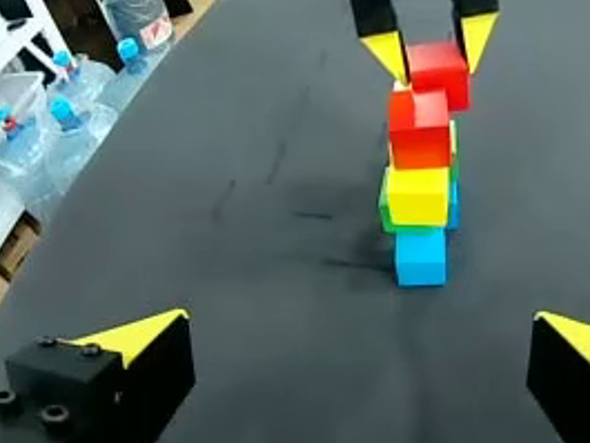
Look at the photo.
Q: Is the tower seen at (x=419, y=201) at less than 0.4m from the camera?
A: yes
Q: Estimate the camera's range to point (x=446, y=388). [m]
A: 0.252
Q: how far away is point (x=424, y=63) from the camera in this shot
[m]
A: 0.233
